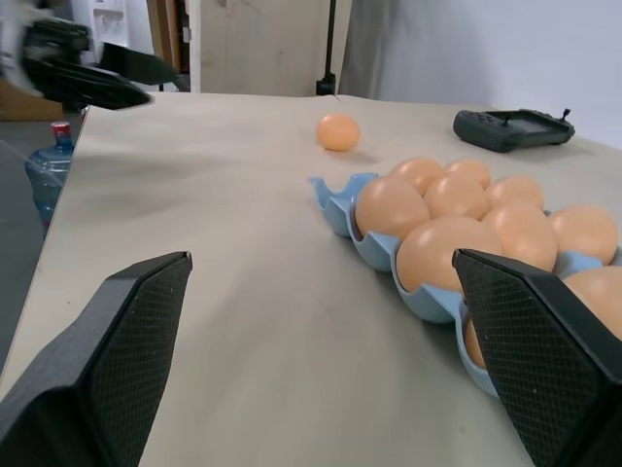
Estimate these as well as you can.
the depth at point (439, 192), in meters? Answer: 0.241 m
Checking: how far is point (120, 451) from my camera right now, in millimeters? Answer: 63 mm
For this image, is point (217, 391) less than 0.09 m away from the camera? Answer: Nope
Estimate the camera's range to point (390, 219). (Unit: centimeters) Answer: 21.2 cm
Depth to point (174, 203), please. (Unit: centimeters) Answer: 28.4 cm
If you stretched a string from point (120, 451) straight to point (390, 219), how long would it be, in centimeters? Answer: 17.4 cm
